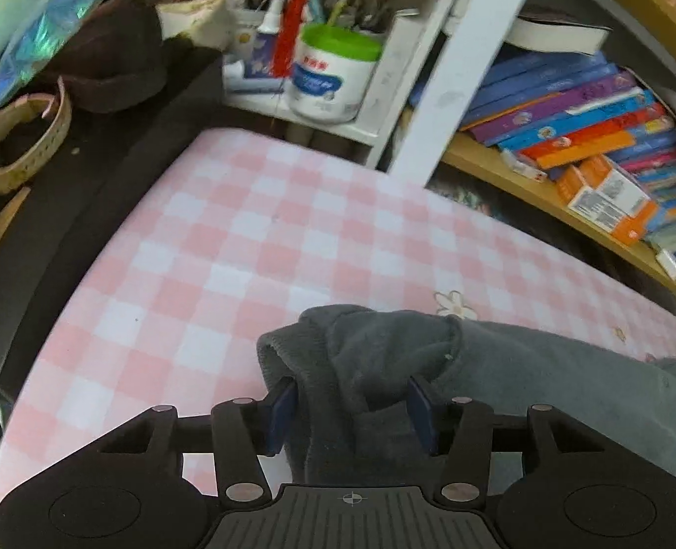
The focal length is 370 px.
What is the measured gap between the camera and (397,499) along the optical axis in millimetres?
56

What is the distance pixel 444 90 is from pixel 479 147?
5.14 inches

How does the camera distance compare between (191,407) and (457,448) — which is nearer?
(457,448)

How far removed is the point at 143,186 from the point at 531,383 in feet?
0.95

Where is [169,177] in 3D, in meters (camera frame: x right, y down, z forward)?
(-0.133, -0.078, 0.264)

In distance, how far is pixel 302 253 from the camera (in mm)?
252

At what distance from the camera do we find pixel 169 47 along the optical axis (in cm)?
28.0

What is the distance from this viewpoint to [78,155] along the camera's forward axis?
0.19 m

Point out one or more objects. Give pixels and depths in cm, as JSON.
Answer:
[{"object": "pink-and-white checked cloth", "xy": [265, 231], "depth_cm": 25.5}, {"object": "white upright post", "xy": [457, 59], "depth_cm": 26.3}, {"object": "wooden bookshelf", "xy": [546, 192], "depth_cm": 38.1}, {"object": "green-lidded tub", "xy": [334, 74], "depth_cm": 34.1}]

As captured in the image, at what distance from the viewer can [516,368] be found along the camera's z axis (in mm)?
184

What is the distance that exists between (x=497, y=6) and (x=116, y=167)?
309mm

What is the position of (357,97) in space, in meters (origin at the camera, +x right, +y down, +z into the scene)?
(0.020, -0.195, 0.372)

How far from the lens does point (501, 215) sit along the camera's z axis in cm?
43.8

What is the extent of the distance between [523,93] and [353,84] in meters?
0.19

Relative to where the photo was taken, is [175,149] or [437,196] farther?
[437,196]

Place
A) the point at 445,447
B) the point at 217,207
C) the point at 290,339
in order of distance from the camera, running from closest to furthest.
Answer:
the point at 445,447, the point at 290,339, the point at 217,207

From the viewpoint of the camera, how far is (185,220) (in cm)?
24.0

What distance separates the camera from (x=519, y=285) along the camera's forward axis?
30.8 centimetres
